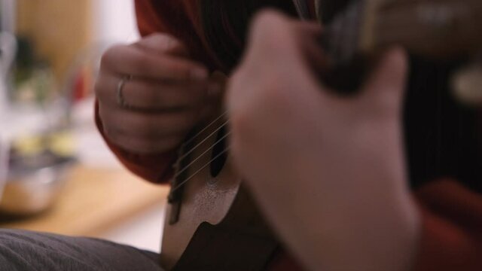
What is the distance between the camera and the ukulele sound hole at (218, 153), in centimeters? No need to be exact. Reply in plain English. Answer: The distance from the camera to the ukulele sound hole at (218, 153) is 83 cm.
